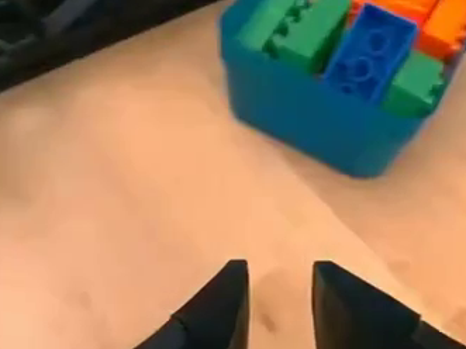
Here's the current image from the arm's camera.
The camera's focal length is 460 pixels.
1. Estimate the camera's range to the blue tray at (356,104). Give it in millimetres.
230
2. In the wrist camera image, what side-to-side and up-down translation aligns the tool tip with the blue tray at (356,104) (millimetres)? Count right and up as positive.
48, 25
